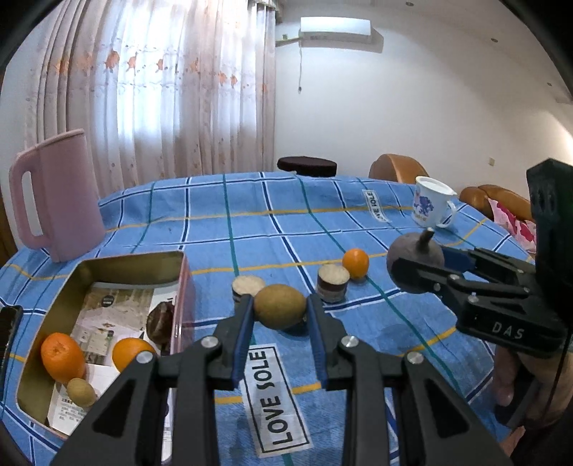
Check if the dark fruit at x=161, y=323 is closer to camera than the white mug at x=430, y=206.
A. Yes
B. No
A.
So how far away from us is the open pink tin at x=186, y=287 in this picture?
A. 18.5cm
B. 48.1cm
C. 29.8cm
A.
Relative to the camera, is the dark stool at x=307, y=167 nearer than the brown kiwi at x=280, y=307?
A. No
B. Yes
A.
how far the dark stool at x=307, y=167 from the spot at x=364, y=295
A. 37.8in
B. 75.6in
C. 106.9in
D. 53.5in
B.
